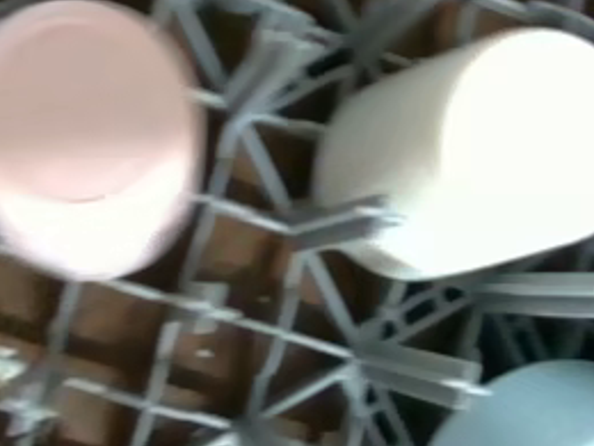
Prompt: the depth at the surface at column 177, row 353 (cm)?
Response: Along the camera's viewing axis, the surface at column 177, row 353 is 27.7 cm out.

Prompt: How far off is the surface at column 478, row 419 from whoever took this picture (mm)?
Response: From where the picture was taken, the surface at column 478, row 419 is about 246 mm away.

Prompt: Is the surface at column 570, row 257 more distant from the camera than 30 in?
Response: No.

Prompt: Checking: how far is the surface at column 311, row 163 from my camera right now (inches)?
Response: Relative to the camera, the surface at column 311, row 163 sits at a depth of 11.5 in.

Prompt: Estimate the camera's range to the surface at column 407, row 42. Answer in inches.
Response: Seen from the camera, the surface at column 407, row 42 lies at a depth of 11.7 in.

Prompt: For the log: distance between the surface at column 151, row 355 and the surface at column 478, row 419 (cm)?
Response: The 3D distance between the surface at column 151, row 355 and the surface at column 478, row 419 comes to 11.7 cm.

